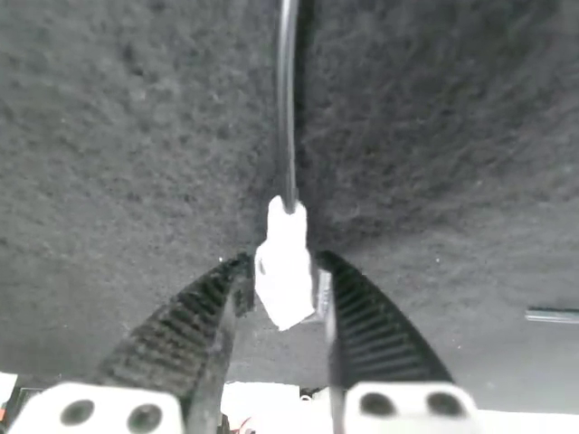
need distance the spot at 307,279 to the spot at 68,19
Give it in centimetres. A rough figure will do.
around 8 centimetres
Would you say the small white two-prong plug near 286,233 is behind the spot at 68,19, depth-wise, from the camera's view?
yes
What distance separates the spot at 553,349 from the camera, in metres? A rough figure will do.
around 0.21 metres
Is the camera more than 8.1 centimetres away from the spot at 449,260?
yes
